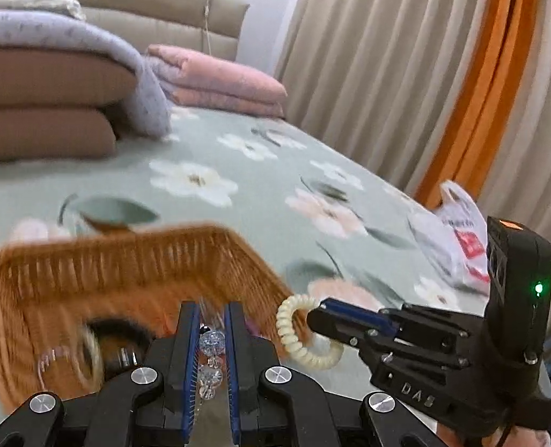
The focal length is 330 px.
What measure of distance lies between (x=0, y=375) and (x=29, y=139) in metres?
0.49

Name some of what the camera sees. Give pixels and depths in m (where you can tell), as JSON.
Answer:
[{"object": "plastic bag", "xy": [452, 233], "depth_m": 0.825}, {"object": "bangle", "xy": [87, 353]}, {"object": "crystal bead bracelet", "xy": [211, 359]}, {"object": "brown wicker basket", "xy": [49, 281], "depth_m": 0.268}]

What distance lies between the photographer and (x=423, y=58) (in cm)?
158.8

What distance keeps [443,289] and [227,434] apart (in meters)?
0.60

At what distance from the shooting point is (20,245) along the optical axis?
0.24 meters

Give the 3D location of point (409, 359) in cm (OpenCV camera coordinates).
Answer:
(8.0, 7.7, 16.9)

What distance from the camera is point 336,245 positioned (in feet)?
2.12

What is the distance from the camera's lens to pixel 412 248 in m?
0.80

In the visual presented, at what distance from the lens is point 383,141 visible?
1.83m

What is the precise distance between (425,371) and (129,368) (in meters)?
0.20

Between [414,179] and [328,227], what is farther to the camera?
[414,179]

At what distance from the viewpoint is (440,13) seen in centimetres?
144.3

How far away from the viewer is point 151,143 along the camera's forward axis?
77.3 cm

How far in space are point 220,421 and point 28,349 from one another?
0.18 meters

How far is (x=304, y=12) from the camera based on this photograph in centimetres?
206.2

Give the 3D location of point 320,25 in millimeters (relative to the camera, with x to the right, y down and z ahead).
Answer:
(362, -1331, 1964)

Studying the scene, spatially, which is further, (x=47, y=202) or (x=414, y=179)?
(x=414, y=179)

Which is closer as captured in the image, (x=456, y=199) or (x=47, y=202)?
(x=47, y=202)
